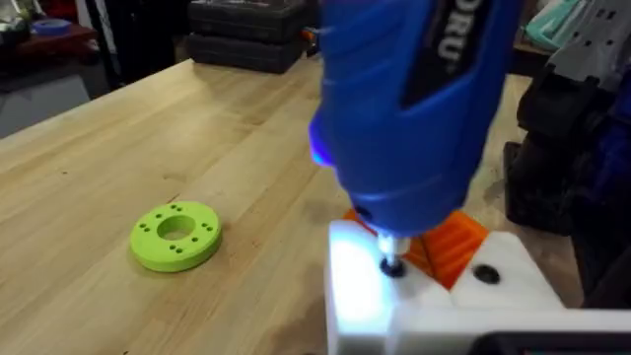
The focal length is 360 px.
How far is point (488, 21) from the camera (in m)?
0.093
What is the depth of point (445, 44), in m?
0.095
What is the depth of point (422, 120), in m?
0.103
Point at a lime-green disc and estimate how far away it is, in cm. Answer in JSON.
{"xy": [175, 233], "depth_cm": 38.6}
